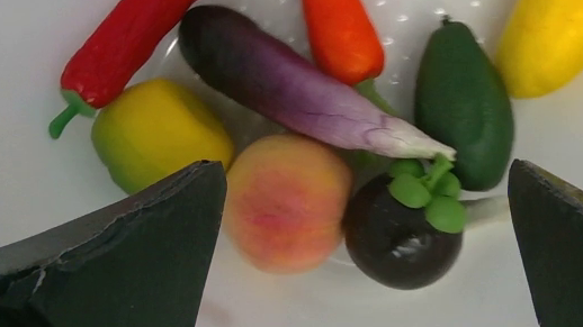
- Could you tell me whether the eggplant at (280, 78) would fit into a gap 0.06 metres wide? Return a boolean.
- True
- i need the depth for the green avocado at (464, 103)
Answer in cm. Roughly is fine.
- Approx. 27 centimetres.
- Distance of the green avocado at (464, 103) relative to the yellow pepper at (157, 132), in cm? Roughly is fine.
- Approx. 16 centimetres.
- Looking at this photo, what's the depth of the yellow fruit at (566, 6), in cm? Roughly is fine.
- Approx. 27 centimetres.
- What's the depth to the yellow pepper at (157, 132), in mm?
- Approx. 255 millimetres.
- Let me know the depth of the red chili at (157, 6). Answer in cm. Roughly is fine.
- Approx. 26 centimetres.
